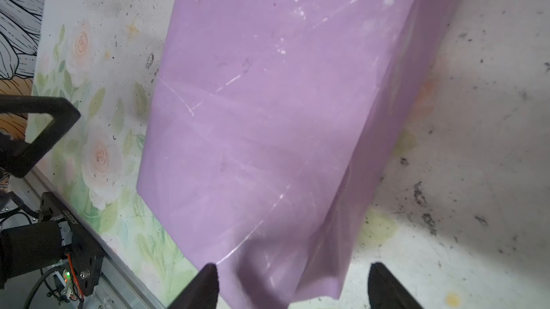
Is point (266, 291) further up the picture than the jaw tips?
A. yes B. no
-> B.
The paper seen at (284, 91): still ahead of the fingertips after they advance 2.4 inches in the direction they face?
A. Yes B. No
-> B.
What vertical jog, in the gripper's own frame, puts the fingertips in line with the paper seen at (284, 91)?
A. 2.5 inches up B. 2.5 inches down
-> A.
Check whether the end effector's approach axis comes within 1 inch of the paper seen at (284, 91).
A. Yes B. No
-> B.
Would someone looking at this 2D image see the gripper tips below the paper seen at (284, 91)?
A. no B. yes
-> B.
